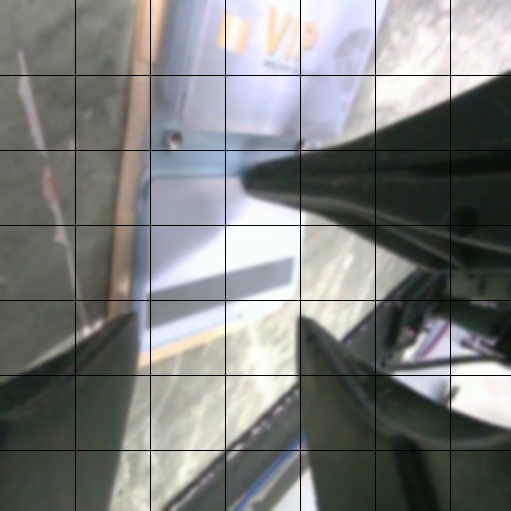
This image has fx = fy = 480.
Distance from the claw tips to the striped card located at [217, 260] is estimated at 3.5 cm.
